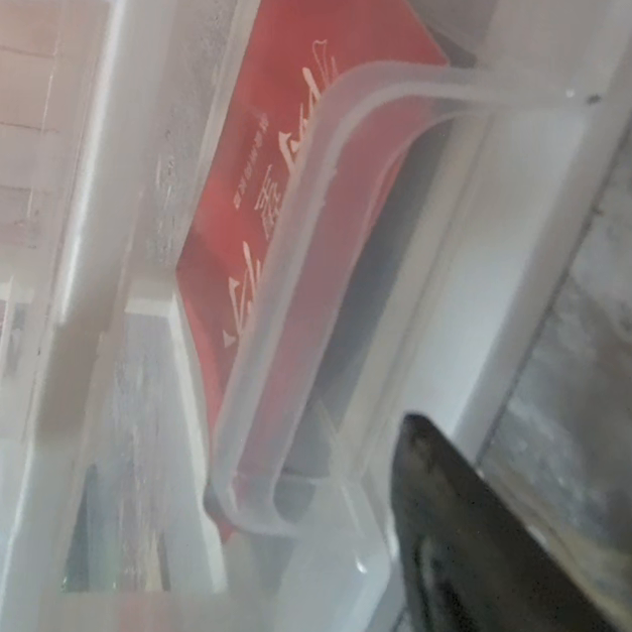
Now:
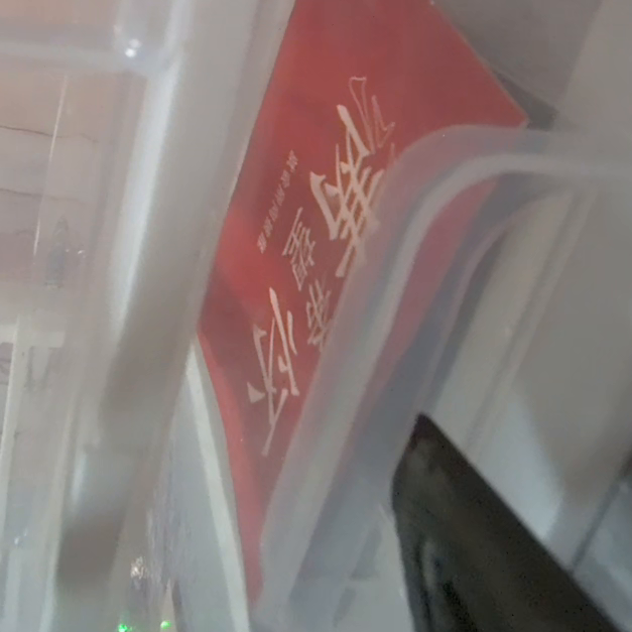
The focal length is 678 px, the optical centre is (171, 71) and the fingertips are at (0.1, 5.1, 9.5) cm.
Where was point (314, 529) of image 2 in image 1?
[257, 416]
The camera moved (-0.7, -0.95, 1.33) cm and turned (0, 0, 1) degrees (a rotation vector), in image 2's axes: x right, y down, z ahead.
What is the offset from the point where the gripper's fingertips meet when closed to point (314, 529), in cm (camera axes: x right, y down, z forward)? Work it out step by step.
Same point in image 1: (257, 416)
Lens distortion: small
Without the rotation = (257, 416) rotated by (0, 0, -1) degrees = (263, 414)
Shift in y = 414 - 529 = -115 px
Pixels from centre = 414 - 71 = 343 px
Depth = (focal length * move down - pixels from centre * move ahead) / shift = (678 * (-0.95) - 343 * 1.33) / (-115) = (-644.1 - 456.19) / (-115) = -1100.29 / (-115) = 9.6 cm
Right of the camera: about 2.0 cm
Down from the camera: about 6.0 cm
Offset = (right, down, depth) - fingertips = (2.0, 6.0, 9.6) - (0.1, 5.1, 9.5) = (1.9, 0.9, 0.1) cm
Between the fingers? yes
